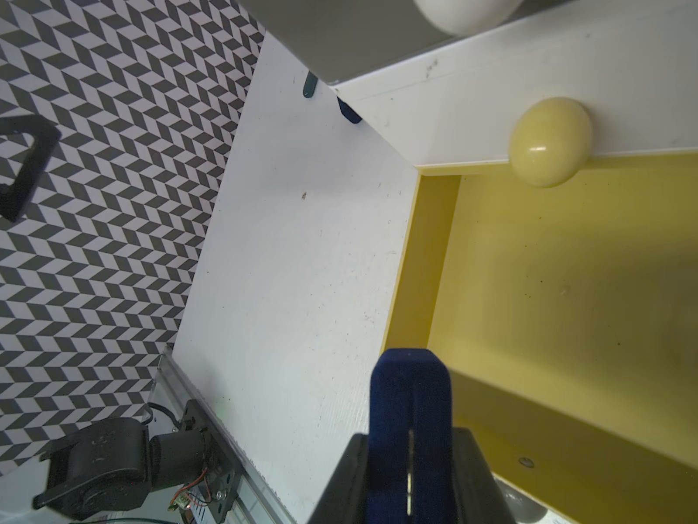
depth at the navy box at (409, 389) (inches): 3.2
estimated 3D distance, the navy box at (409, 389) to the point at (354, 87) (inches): 4.7
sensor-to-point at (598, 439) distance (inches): 5.6
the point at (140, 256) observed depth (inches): 24.1
